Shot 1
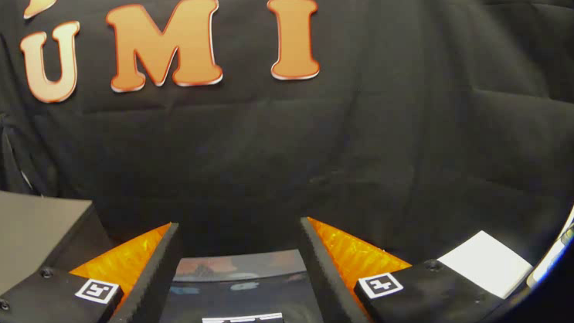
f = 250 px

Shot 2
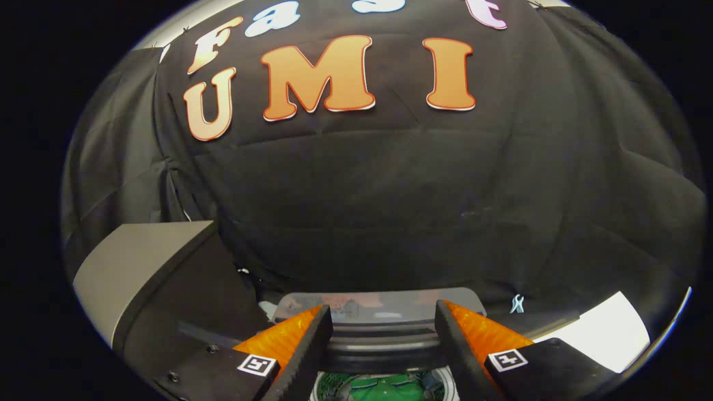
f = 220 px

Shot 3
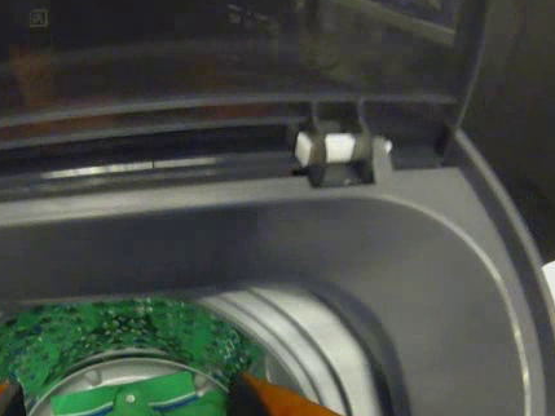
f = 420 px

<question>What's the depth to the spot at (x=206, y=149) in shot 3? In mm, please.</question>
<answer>188 mm or so.</answer>
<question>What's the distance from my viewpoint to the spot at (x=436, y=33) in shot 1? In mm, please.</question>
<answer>I'd estimate 785 mm.</answer>
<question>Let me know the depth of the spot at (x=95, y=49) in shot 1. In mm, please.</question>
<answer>Close to 560 mm.</answer>
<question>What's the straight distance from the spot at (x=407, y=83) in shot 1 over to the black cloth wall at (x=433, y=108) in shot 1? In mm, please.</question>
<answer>Somewhere around 181 mm.</answer>
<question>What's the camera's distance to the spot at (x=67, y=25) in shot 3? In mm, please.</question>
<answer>The camera is 125 mm from the spot at (x=67, y=25) in shot 3.</answer>
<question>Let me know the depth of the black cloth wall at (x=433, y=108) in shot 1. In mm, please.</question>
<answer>It's about 926 mm away.</answer>
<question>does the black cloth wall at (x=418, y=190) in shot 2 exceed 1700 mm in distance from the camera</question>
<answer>no</answer>
